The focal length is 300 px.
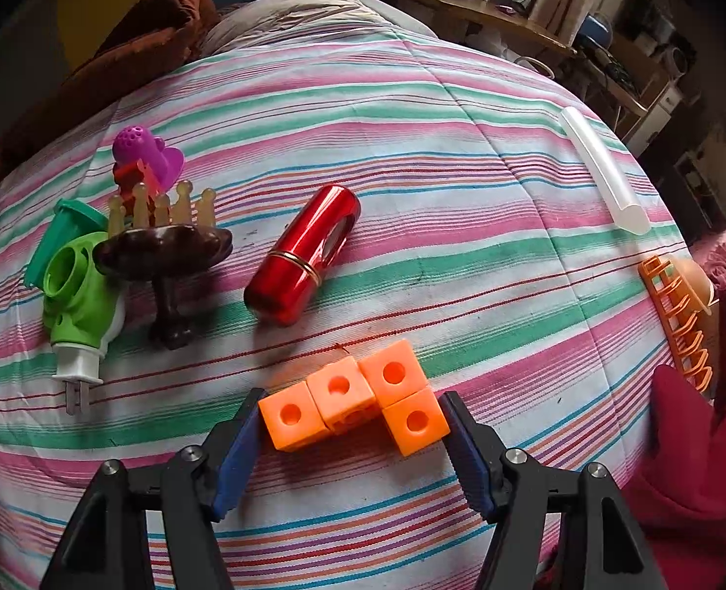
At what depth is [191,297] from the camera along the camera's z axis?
13.0 centimetres

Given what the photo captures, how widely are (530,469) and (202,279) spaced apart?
155 mm

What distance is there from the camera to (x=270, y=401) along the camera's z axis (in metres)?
0.100

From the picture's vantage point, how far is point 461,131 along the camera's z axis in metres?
0.201

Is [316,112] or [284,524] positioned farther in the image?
[316,112]

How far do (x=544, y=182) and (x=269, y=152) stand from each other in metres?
0.199

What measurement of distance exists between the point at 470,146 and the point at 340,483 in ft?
0.737

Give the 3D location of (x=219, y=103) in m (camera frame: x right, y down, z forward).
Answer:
(-0.118, -0.164, 0.195)

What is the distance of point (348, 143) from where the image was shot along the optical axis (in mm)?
181

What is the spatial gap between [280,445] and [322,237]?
0.085m

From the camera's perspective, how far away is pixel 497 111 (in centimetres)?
22.7

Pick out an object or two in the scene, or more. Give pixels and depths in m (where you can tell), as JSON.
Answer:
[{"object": "red tube", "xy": [306, 266], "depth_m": 0.119}, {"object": "orange clip", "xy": [679, 310]}, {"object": "purple toy", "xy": [145, 153]}, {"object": "striped bedspread", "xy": [453, 193], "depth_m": 0.172}, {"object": "white tube", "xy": [600, 163]}, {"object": "brown stand", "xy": [164, 251], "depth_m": 0.090}]

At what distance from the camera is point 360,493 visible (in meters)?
0.102

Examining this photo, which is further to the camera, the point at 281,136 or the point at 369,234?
the point at 281,136

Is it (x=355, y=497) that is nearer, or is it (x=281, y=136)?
(x=355, y=497)

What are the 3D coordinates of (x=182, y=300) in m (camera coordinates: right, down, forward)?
(-0.088, 0.002, 0.129)

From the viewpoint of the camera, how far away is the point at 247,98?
199 millimetres

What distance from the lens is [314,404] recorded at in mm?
99
